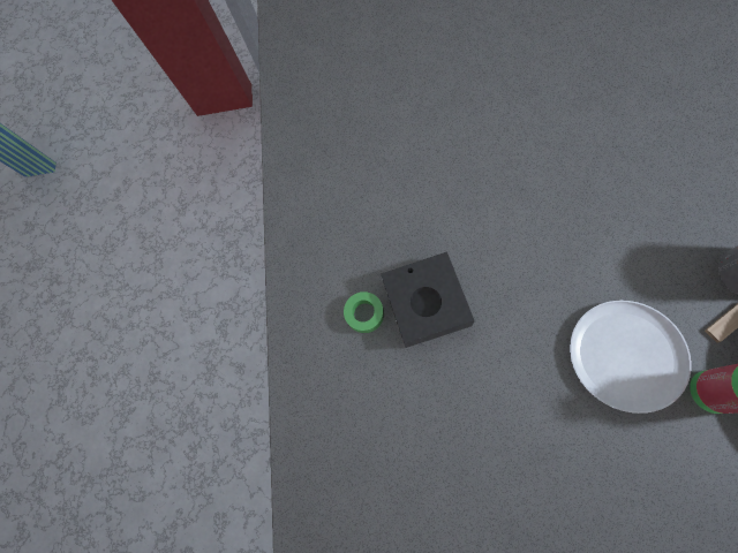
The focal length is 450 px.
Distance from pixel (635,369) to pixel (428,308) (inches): 10.9
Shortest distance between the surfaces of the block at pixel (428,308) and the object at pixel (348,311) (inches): 0.5
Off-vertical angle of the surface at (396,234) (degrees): 90
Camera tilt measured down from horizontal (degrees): 70
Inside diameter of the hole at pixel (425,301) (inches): 1.7
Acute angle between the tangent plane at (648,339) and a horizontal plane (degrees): 0
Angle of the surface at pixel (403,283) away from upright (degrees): 90
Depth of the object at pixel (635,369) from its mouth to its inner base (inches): 0.4
